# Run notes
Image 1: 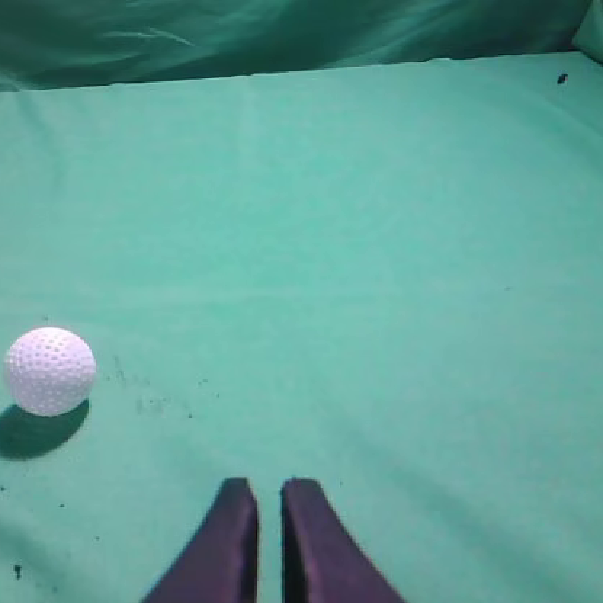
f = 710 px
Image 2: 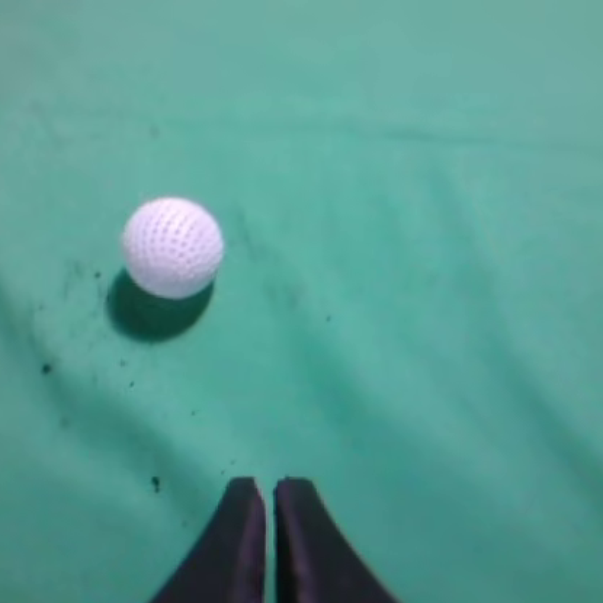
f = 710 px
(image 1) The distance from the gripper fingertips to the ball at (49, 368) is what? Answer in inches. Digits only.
8.2
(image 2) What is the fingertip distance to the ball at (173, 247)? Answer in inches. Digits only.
6.3
